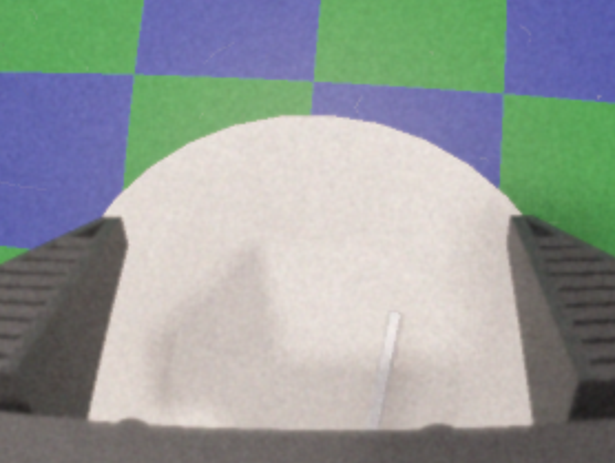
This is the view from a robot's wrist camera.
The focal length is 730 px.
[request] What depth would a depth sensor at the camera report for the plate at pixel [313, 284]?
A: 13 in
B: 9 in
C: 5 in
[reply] B
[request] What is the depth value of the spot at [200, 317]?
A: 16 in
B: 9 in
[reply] B
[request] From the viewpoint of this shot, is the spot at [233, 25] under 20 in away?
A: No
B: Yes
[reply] B
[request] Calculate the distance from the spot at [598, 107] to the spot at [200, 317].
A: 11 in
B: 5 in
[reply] B
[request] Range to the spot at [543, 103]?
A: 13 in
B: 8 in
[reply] B
